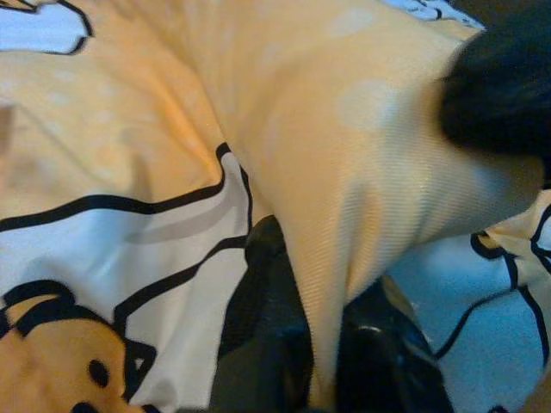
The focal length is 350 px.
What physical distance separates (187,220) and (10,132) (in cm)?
9.0

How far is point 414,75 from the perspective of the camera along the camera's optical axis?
0.214 feet

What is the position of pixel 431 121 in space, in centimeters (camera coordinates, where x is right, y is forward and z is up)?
(2.7, 6.2, 1.5)

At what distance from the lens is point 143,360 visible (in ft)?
0.469

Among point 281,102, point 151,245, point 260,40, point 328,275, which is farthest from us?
point 151,245

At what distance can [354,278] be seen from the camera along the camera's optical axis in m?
0.060

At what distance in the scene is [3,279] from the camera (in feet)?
0.430

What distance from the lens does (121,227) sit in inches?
6.21

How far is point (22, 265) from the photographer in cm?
13.4

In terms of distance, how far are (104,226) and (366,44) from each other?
130 mm

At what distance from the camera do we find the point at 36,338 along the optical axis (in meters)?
0.129

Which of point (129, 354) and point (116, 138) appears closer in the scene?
point (129, 354)

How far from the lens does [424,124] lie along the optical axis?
62mm

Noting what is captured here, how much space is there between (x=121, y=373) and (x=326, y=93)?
13.4cm

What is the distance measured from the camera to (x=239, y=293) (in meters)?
0.063

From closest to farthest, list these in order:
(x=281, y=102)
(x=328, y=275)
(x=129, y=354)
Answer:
(x=328, y=275) < (x=281, y=102) < (x=129, y=354)

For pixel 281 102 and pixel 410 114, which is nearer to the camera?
pixel 410 114

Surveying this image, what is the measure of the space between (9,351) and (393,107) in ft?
0.506

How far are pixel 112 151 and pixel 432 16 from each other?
0.472m

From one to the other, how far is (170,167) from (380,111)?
0.151 m

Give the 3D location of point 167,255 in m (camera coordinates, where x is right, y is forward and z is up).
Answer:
(-0.053, 0.168, -0.024)

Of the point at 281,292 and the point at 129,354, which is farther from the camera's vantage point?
the point at 129,354

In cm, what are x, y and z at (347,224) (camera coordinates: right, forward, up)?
(1.2, 5.9, -0.3)
